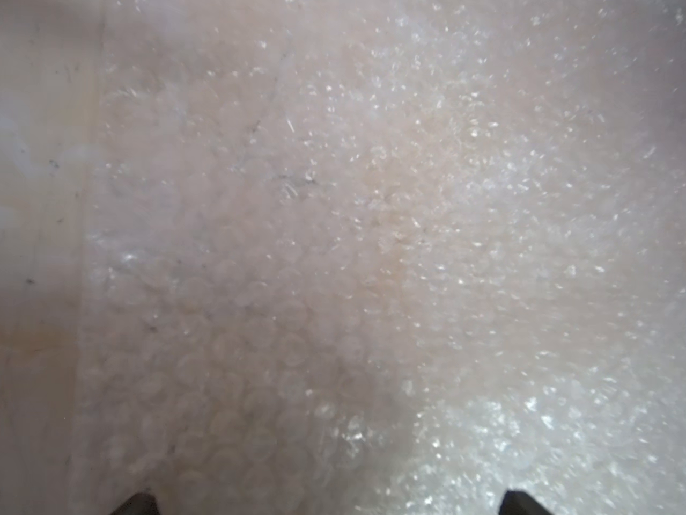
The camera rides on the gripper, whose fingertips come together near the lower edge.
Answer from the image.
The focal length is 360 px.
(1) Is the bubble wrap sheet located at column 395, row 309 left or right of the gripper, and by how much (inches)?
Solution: right by 1.0 in
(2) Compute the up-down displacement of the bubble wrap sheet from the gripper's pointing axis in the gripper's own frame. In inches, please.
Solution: up by 1.0 in
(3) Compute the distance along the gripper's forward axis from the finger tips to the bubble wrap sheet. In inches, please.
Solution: 2.3 in
